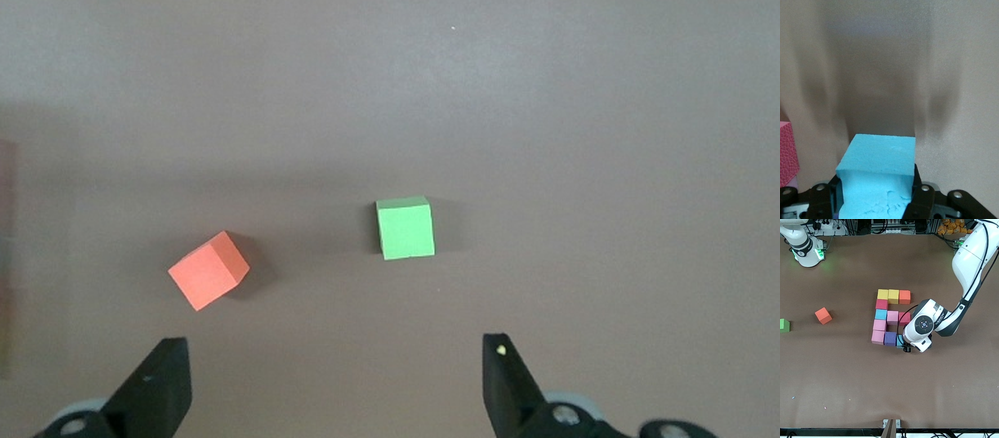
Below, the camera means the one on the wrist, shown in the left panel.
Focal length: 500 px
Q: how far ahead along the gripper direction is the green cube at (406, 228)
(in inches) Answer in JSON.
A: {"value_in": 15.6}
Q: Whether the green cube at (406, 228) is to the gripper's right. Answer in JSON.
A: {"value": true}
